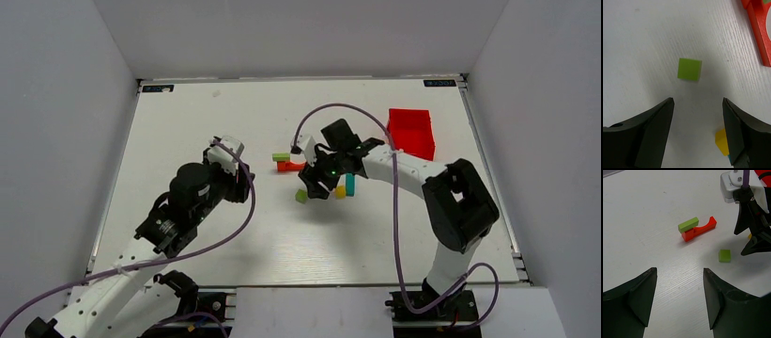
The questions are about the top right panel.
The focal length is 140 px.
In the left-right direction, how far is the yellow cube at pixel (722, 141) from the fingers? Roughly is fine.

right 31 mm

